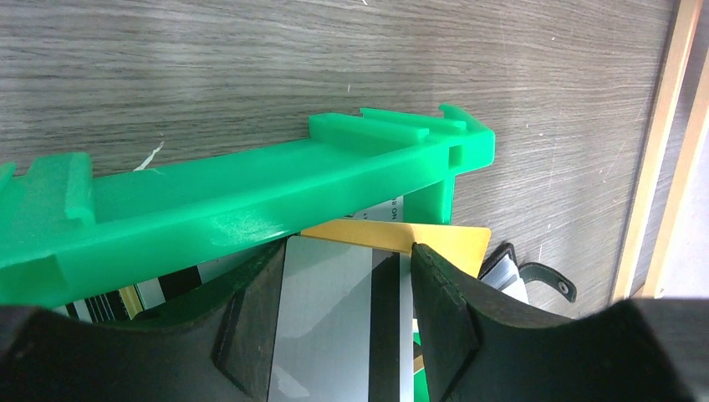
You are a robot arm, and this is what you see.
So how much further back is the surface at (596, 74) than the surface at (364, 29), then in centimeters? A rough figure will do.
Around 13 centimeters

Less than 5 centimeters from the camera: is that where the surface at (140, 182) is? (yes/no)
No

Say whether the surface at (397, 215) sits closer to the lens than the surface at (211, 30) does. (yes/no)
No

